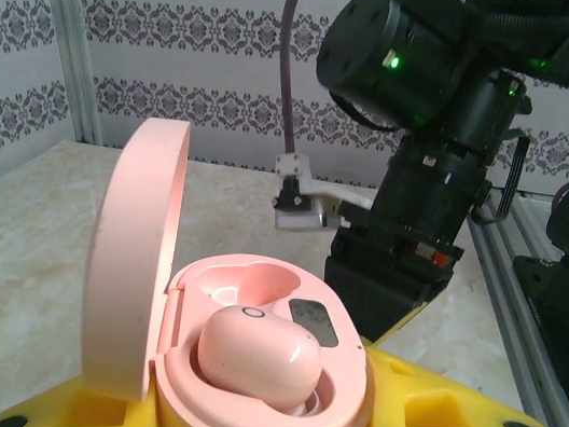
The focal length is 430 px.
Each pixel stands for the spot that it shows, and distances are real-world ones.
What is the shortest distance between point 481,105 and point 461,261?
0.33 m

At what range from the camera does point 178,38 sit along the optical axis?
2.348ft

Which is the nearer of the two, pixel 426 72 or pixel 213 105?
pixel 426 72

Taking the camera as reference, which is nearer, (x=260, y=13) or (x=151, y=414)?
(x=151, y=414)

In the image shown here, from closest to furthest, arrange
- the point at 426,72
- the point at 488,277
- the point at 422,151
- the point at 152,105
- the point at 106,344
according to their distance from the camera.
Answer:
the point at 106,344
the point at 426,72
the point at 422,151
the point at 488,277
the point at 152,105

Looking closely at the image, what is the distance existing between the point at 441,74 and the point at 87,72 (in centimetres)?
73.0

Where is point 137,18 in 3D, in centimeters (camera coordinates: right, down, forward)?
(-25.2, -33.3, 71.3)

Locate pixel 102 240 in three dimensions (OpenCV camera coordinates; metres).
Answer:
(-0.028, 0.004, 0.063)

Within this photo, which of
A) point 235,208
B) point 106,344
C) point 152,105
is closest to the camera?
point 106,344

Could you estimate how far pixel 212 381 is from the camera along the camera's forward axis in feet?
0.24

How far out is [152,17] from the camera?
2.320 feet

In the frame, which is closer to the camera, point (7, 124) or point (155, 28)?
point (7, 124)

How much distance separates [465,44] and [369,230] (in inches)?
4.43

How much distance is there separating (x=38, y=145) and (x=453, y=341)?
2.348 feet

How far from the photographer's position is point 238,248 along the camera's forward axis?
1.712 feet

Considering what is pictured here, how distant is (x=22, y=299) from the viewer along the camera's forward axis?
1.363 feet

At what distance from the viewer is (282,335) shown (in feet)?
0.24

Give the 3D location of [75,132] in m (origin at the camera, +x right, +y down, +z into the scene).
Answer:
(-0.412, -0.161, 0.815)

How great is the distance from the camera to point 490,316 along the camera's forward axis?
45.4cm

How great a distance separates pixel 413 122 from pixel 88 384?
22.4 centimetres

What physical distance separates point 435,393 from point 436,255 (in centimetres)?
17.1

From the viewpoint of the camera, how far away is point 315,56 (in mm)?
684

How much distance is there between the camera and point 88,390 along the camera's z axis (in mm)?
67
